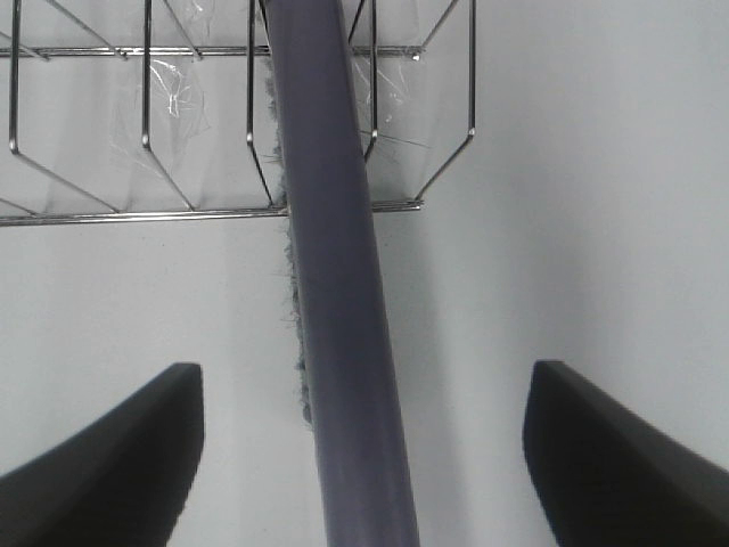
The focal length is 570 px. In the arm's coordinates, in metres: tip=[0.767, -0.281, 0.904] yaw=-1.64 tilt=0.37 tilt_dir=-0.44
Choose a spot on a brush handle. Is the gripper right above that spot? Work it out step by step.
Brush handle: pixel (347, 353)
Going straight down, the gripper lands at: (331, 345)
Gap right in the picture ≈ 0.005 m
Gap up in the picture ≈ -0.003 m
Picture right, in the arm's axes = (cos(yaw), sin(yaw)) = (cos(-1.64), sin(-1.64)) = (-0.069, -0.998)
Picture up, in the arm's axes = (-sin(yaw), cos(yaw)) = (0.998, -0.069)
Move = gap right * picture right + gap up * picture up = 0.005 * (-0.069, -0.998) + (-0.003) * (0.998, -0.069) = (-0.003, -0.005) m
New position = tip + move = (0.767, -0.281) + (-0.003, -0.005) = (0.764, -0.286) m
Length of the move = sqrt((-0.003)^2 + (-0.005)^2) = 0.006 m
Lined up (within 0.02 m)? 0.006 < 0.02, so yes
